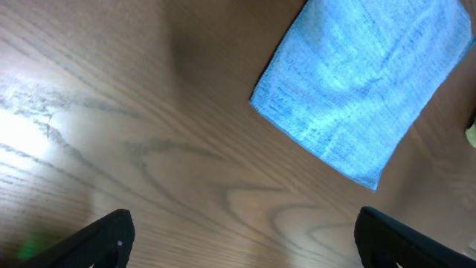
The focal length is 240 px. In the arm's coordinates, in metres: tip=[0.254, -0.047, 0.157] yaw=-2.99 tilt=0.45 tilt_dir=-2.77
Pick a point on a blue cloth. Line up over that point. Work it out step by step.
Blue cloth: pixel (369, 53)
Spot straight below the gripper: (166, 112)
Gap right in the picture ≈ 0.265 m
Gap up in the picture ≈ 0.056 m
Picture right, in the arm's axes = (cos(yaw), sin(yaw)) = (cos(-2.99), sin(-2.99)) = (-0.989, -0.151)
Picture up, in the arm's axes = (-sin(yaw), cos(yaw)) = (0.151, -0.989)
Move = gap right × picture right + gap up × picture up = 0.265 × (-0.989, -0.151) + 0.056 × (0.151, -0.989) = (-0.254, -0.095) m
New position = tip + move = (0.254, -0.047) + (-0.254, -0.095) = (0.000, -0.142) m
Distance to move = √((-0.254)² + (-0.095)²) = 0.271 m
Lined up to begin with (within 0.02 m)? 0.271 ≥ 0.02, so no
